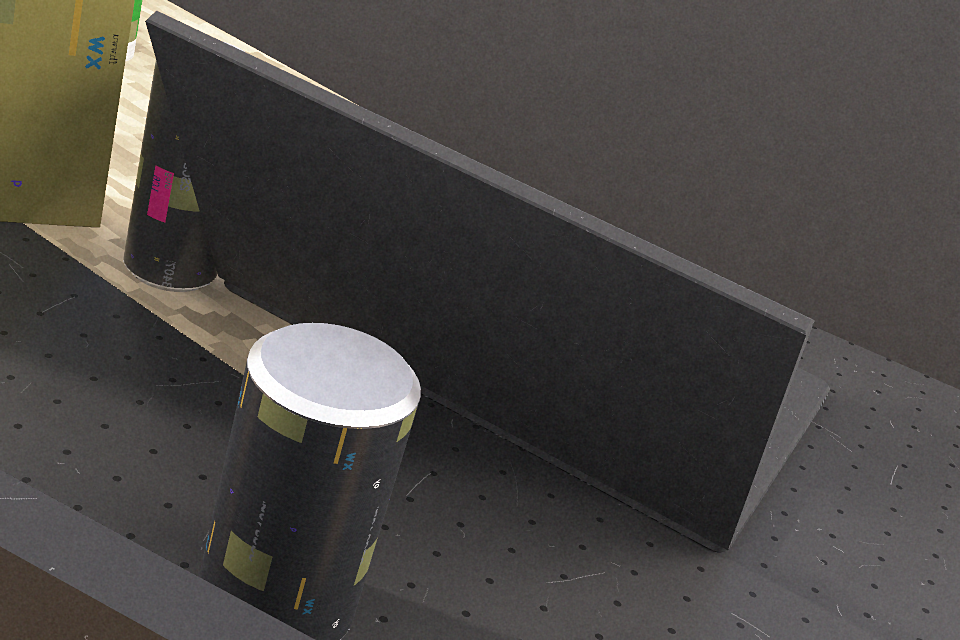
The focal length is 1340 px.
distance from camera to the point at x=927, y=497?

781 millimeters

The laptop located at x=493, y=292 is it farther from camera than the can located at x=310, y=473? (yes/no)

yes

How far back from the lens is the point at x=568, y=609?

607 millimeters

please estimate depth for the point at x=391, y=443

491 millimeters

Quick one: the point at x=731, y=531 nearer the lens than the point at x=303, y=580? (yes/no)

no

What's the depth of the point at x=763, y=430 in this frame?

569 millimeters

